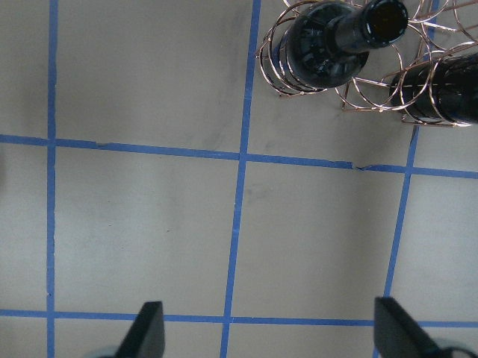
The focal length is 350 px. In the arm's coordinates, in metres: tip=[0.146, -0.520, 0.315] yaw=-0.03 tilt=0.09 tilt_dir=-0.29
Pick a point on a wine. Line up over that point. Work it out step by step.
Wine: pixel (453, 83)
Spot straight below the gripper: (229, 195)
Error right in the picture ≈ 0.217 m
Error up in the picture ≈ 0.128 m
Picture right, in the arm's axes = (cos(yaw), sin(yaw)) = (cos(-0.03), sin(-0.03)) = (1.000, -0.030)
Picture up, in the arm's axes = (-sin(yaw), cos(yaw)) = (0.030, 1.000)
Move = error right × picture right + error up × picture up = 0.217 × (1.000, -0.030) + 0.128 × (0.030, 1.000) = (0.221, 0.121) m
New position = tip + move = (0.146, -0.520) + (0.221, 0.121) = (0.367, -0.399) m
Length of the move = √(0.221² + 0.121²) = 0.252 m
Lined up before the move (within 0.02 m)? 0.252 ≥ 0.02, so no
